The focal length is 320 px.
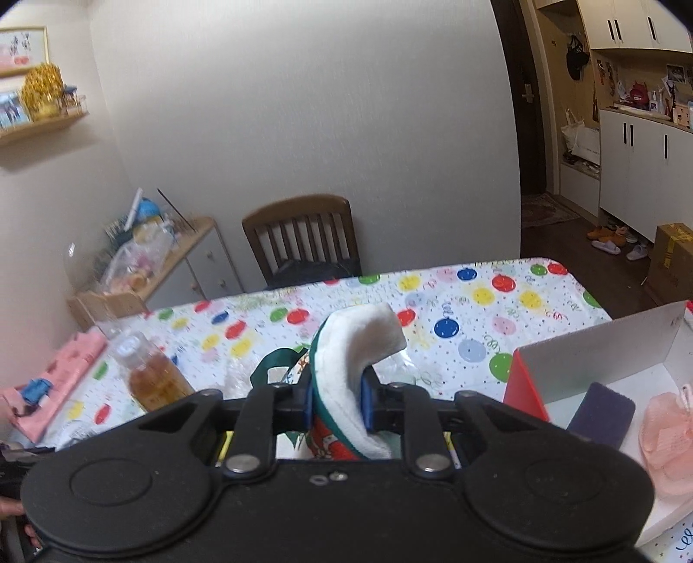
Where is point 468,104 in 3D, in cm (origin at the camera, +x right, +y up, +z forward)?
(47.7, 71.2, 98.1)

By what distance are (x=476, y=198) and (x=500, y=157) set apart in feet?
0.68

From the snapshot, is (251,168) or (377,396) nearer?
(377,396)

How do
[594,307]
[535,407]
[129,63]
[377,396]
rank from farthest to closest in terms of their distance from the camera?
[129,63] > [594,307] > [535,407] > [377,396]

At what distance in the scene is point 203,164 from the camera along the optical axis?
1.13 meters

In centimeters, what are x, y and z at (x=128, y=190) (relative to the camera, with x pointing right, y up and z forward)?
(-92.9, 45.9, 113.7)

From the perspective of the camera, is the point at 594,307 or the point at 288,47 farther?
the point at 288,47

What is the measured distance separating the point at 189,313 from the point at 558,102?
3122 millimetres

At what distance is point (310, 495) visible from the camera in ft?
0.16

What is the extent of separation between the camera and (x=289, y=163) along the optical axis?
114.1 cm

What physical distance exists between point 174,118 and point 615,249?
8.710ft

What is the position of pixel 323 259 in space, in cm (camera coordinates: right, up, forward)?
(-7.0, 14.6, 131.0)

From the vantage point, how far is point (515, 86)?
6.815ft

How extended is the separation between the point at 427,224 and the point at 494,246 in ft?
1.09

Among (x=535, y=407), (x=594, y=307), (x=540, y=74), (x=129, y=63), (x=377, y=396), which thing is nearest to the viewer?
(x=377, y=396)

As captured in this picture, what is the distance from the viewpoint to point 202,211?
4.075ft

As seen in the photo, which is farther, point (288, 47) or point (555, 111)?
point (555, 111)

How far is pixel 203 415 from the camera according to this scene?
7.6 centimetres

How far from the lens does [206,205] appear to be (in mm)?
1230

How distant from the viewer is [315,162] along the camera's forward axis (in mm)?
1138

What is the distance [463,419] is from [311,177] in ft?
3.93

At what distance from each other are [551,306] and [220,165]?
119.7cm

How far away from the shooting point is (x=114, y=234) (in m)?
0.97
